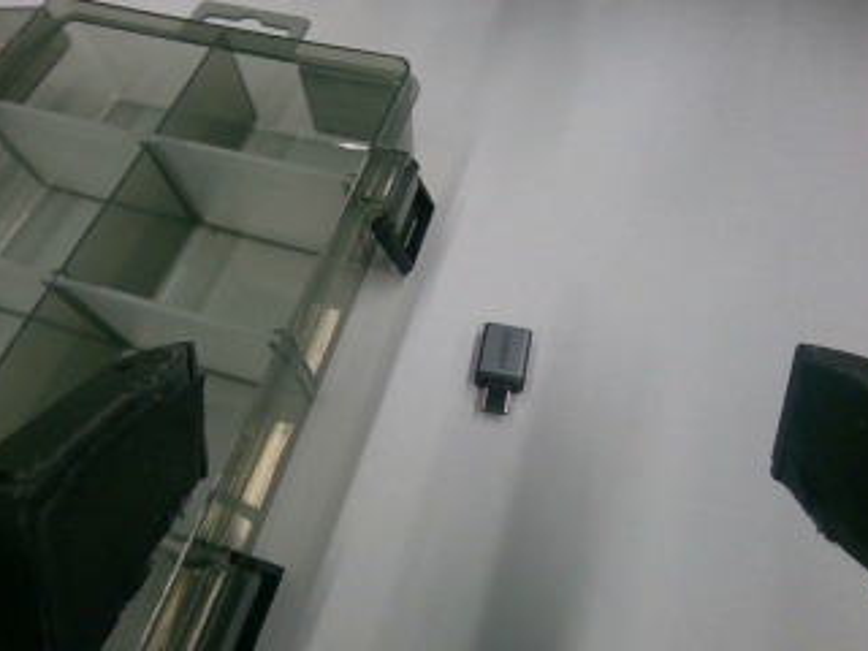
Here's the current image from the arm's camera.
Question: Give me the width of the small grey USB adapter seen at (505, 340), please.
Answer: My estimate is 14 millimeters.

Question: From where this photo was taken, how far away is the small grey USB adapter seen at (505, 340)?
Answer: It's about 174 millimeters away.

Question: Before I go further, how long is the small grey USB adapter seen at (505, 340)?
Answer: I'd say 26 millimeters.

